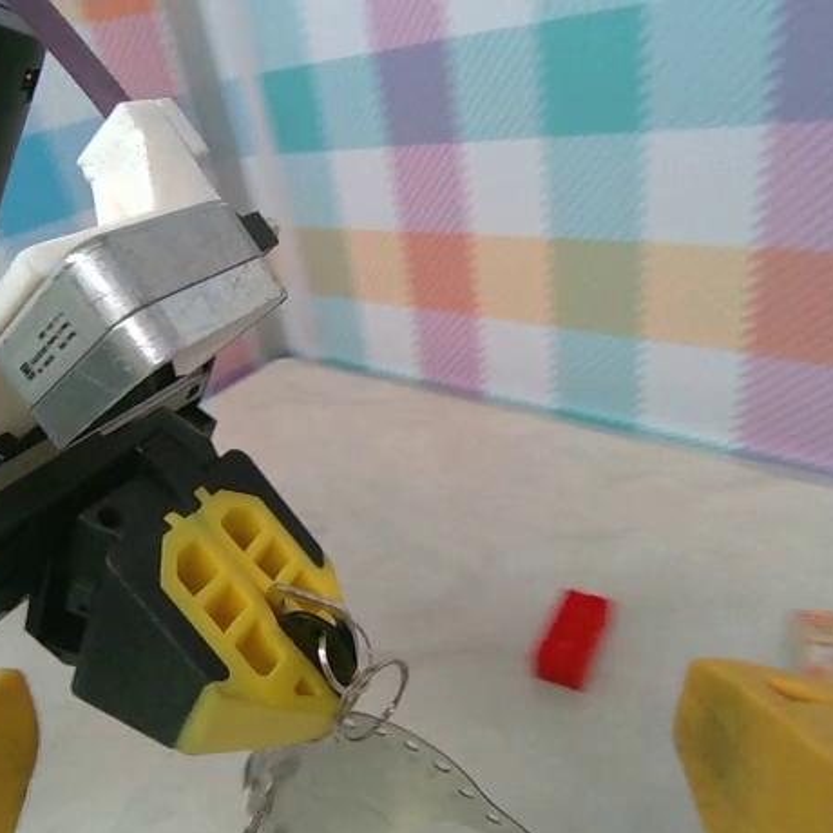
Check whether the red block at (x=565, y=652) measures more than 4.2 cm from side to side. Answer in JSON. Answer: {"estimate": false}
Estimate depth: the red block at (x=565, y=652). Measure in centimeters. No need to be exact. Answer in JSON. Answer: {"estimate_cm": 43}
